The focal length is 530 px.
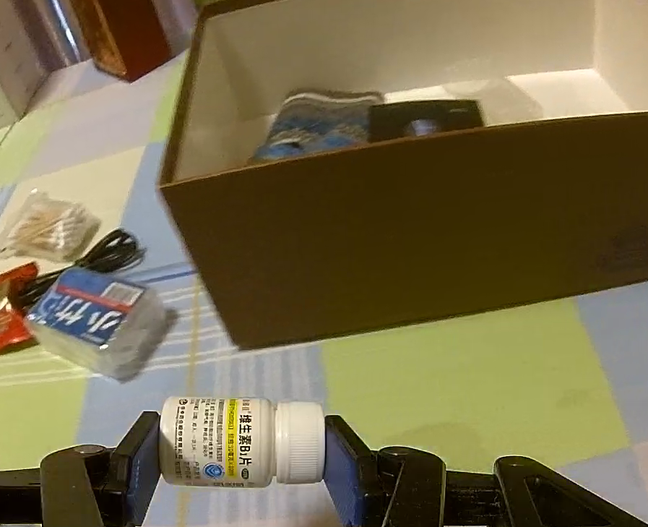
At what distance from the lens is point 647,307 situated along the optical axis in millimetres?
279

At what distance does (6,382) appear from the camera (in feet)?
1.031

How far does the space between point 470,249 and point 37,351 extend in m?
0.283

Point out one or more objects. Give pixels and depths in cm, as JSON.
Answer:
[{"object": "folded cloth", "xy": [318, 123], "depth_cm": 40.4}, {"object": "brown open box", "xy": [474, 223], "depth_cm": 24.9}, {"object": "small white pill bottle", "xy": [240, 441], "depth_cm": 12.4}]

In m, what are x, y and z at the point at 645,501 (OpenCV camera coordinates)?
(0.157, 0.107, 0.206)

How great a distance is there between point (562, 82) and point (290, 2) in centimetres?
24.9

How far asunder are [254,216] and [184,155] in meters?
0.058

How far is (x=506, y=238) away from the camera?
10.12 inches

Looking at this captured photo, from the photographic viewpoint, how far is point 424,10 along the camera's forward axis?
0.407m

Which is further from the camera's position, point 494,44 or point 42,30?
point 42,30

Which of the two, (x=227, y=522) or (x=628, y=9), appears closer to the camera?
(x=227, y=522)

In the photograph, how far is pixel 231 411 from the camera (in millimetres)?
129

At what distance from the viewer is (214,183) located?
0.221 metres

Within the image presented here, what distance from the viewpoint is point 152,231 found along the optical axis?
0.395 metres

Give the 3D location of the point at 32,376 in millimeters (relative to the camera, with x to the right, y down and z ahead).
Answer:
(-191, 74, 316)

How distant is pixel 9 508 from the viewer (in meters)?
0.076

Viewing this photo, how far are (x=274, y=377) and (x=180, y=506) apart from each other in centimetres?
8.7

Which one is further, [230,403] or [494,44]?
[494,44]
